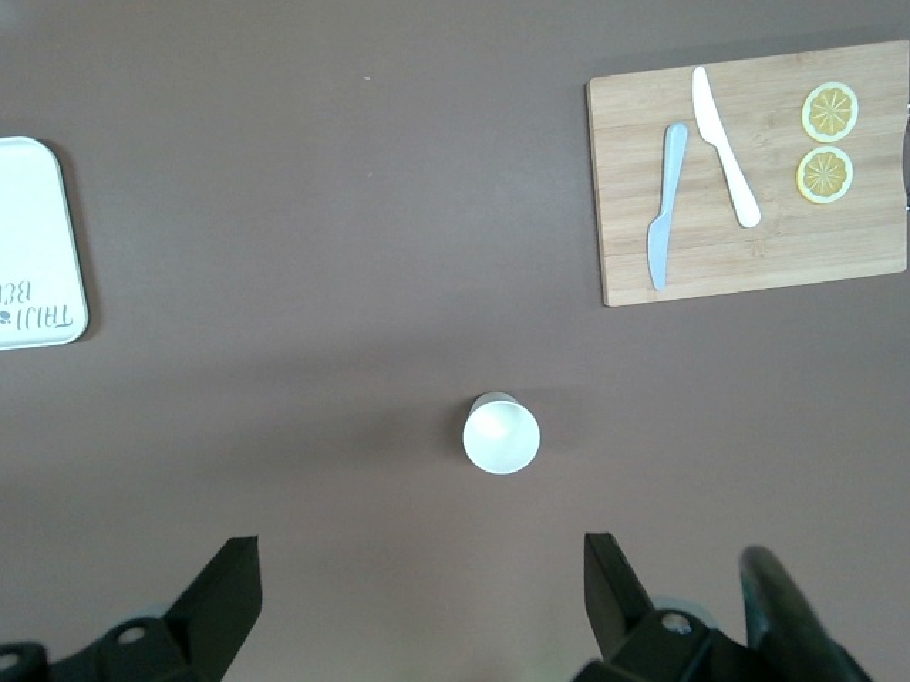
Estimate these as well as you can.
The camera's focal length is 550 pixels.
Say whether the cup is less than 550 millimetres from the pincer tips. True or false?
true
